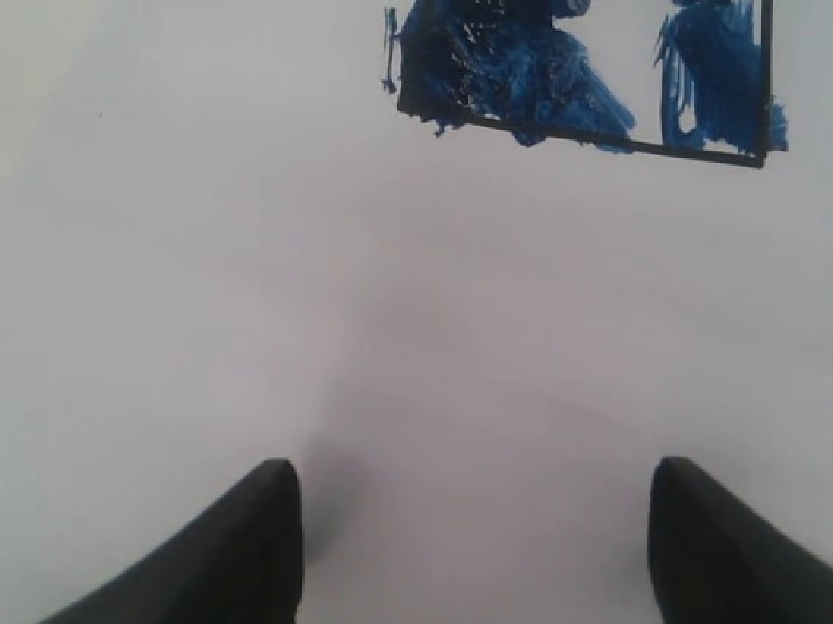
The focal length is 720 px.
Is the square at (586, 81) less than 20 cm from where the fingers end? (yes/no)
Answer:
Yes.
